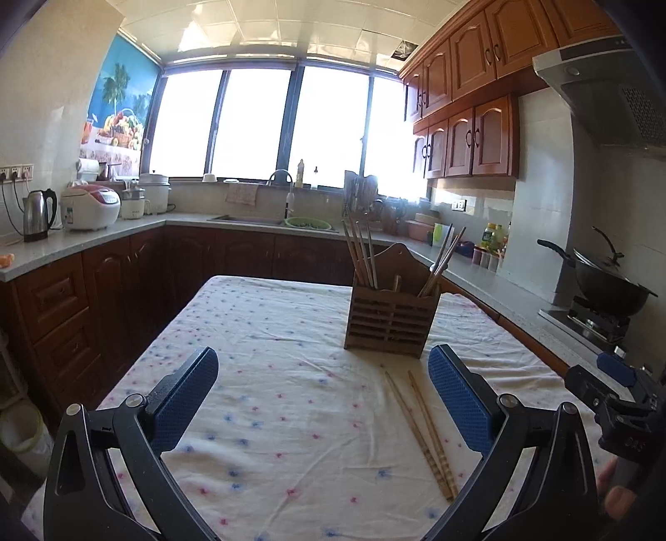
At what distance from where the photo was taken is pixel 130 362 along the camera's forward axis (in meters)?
1.03

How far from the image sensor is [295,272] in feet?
4.93

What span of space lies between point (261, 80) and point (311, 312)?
2.25 meters

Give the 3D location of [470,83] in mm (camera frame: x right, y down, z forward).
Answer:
(766, -971, 870)

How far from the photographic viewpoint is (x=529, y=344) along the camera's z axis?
0.46 meters

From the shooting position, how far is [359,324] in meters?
0.42

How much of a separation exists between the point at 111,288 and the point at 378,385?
1.18m

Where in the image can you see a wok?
[612,283]

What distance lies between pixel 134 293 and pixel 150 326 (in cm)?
28.7

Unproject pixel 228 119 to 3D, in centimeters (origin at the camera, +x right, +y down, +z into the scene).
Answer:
(-81.2, -135.3, 187.1)

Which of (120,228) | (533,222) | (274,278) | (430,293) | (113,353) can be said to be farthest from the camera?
(274,278)

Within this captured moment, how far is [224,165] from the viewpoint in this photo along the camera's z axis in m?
1.98

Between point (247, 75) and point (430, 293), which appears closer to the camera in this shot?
point (430, 293)

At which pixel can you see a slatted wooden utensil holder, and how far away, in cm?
(390, 325), 41.1 cm

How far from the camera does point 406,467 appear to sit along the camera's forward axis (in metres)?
0.20

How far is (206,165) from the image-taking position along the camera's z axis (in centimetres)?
194.5

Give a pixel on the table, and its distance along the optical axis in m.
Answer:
(266,333), 0.446 m

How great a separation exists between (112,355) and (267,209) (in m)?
1.47

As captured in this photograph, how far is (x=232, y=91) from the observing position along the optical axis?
1.79m

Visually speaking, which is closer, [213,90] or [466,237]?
[466,237]
